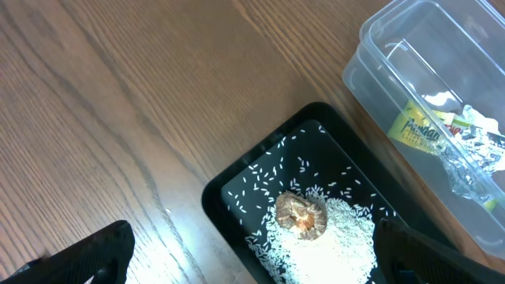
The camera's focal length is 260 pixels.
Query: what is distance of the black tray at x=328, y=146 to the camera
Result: 32.9 centimeters
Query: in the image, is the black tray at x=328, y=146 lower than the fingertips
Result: no
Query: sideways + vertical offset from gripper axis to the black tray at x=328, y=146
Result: 9.6 centimeters right, 7.7 centimeters down
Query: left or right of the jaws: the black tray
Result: right
